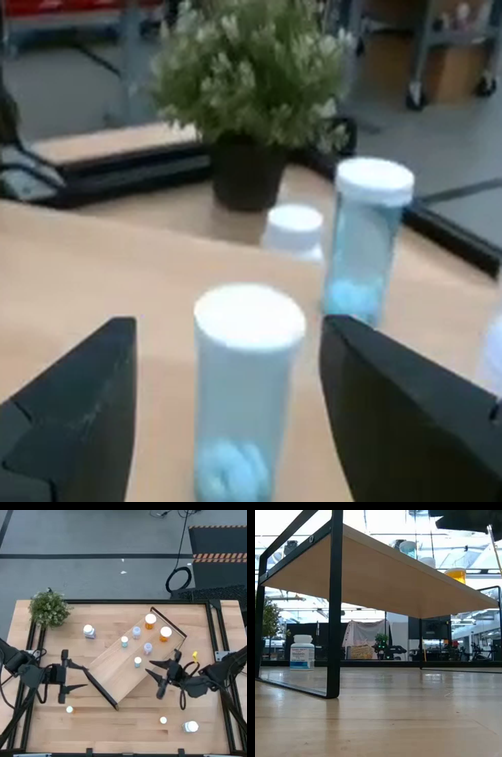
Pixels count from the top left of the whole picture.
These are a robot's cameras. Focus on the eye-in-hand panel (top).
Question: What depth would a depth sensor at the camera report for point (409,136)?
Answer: 3235 mm.

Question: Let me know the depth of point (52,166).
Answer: 638 mm.

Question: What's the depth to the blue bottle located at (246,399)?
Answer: 161 mm.

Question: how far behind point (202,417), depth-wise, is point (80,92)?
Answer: 3312 mm.

